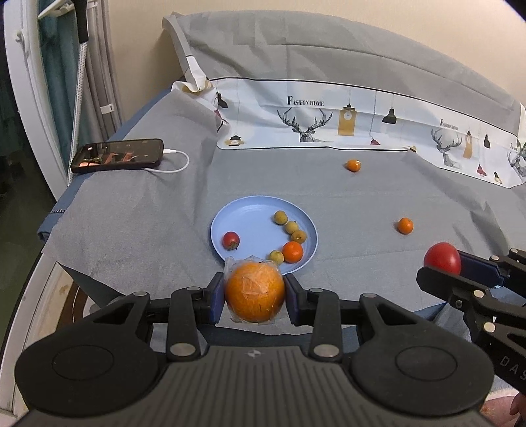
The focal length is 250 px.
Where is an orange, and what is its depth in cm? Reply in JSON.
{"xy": [254, 289], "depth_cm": 12.1}
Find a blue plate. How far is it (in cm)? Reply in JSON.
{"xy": [249, 215], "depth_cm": 49.9}
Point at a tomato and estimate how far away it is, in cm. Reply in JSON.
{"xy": [442, 255], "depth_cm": 12.5}
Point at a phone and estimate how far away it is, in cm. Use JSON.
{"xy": [134, 153], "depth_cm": 35.6}
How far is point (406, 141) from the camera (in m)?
0.775
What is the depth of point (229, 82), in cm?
68.1
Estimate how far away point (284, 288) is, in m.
0.126
